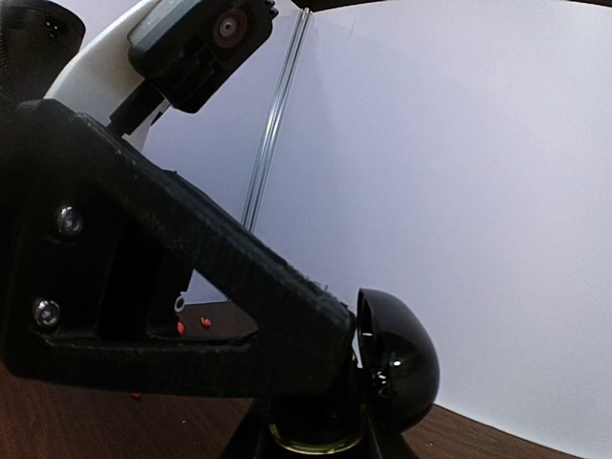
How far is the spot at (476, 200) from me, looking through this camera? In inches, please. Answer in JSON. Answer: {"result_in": 23.3}
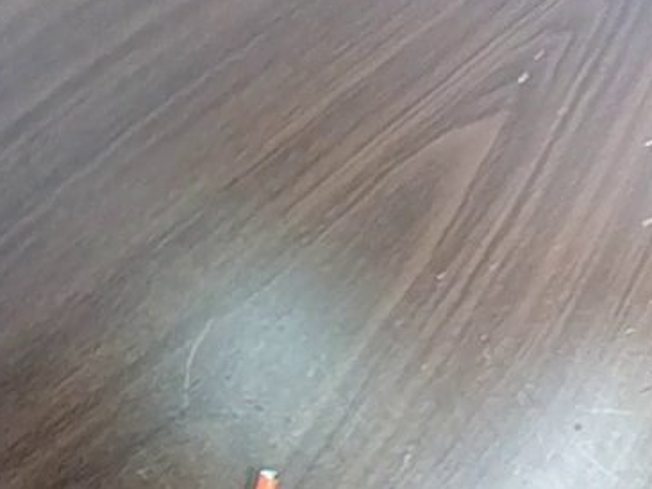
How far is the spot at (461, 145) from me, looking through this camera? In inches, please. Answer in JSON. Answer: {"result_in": 9.8}
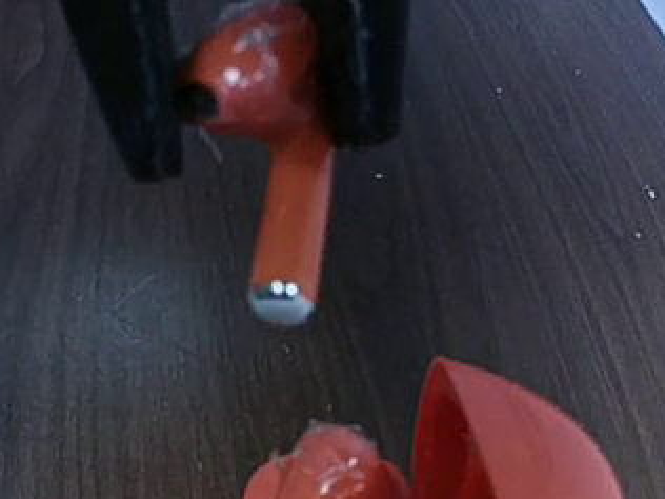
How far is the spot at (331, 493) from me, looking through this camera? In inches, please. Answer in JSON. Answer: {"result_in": 3.0}
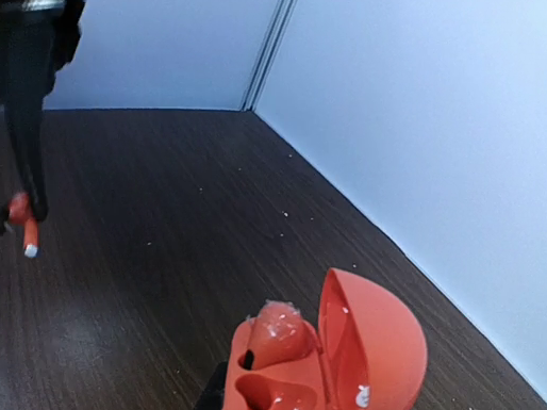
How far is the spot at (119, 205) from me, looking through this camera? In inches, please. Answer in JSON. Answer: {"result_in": 18.1}
